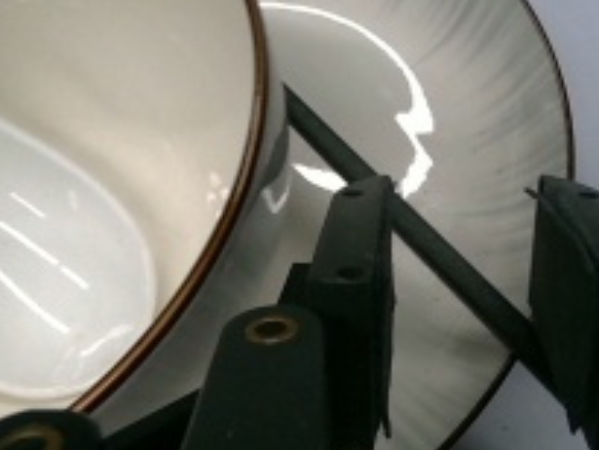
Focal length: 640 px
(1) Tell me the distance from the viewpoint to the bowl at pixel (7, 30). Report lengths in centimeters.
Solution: 13.9
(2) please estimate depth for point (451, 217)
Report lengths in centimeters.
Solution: 14.7
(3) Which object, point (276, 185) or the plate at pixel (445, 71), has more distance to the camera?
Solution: plate at pixel (445, 71)
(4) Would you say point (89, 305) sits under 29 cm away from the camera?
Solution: yep
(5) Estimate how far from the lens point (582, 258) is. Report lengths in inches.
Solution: 3.0
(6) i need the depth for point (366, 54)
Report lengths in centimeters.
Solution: 17.0
